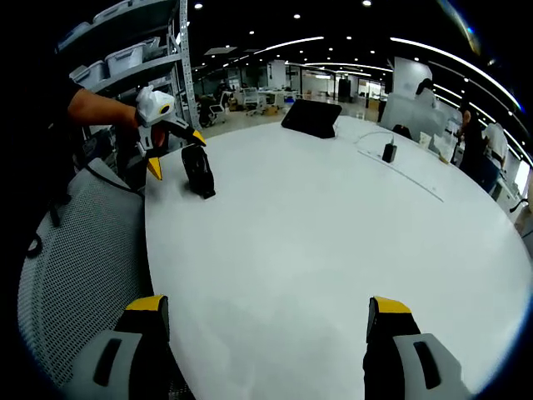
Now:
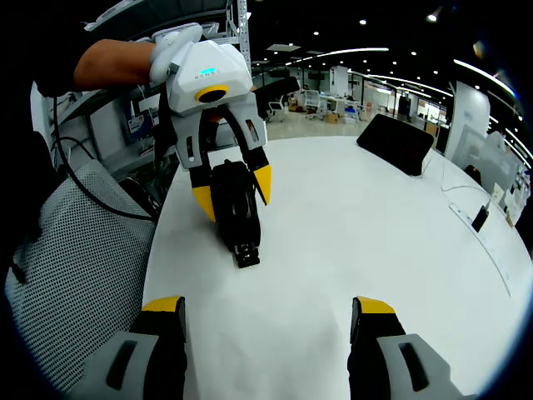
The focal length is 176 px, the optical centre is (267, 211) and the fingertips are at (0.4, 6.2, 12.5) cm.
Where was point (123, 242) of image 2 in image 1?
[125, 212]
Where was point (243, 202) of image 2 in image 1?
[202, 161]
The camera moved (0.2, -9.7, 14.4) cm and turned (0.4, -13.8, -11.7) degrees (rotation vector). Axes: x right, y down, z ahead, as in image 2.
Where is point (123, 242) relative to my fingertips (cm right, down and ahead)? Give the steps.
Match in image 1: (125, 212)
Lens distortion: noticeable, but triangulation still works here
Without the rotation = (125, 212) rotated by (-0.4, 13.8, 11.7) degrees = (187, 192)
Shift in x = 187 - 123 = 64 px
Pixels from centre = 187 - 267 = -80 px
Depth = (focal length * move right - pixels from centre * move ahead) / shift = (176 * 0.2 - (-80) * 14.4) / 64 = (35.2 - (-1152)) / 64 = 1187.2 / 64 = 18.6 cm
Right of the camera ~ -20.4 cm
Down from the camera ~ 4.3 cm
From the fingertips = (right, down, depth) - fingertips = (-20.4, 4.3, 18.6) - (0.4, 6.2, 12.5) = (-20.8, -1.9, 6.1) cm
If I closed now, would that point be between the fingertips? no
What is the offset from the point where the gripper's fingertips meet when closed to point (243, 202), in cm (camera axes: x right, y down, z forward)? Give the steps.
Match in image 1: (202, 161)
Lens distortion: too large to triangulate
Depth by eye ~ 18.0 cm
Right of the camera = (x - centre x) * depth / focal length = (243 - 267) * 18.0 / 176 = -2.5 cm
Down from the camera = (y - centre y) * depth / focal length = (202 - 211) * 18.0 / 176 = -0.9 cm
From the fingertips = (right, down, depth) - fingertips = (-2.5, -0.9, 18.0) - (0.4, 6.2, 12.5) = (-2.9, -7.1, 5.5) cm
If I closed now, would that point be between the fingertips? no
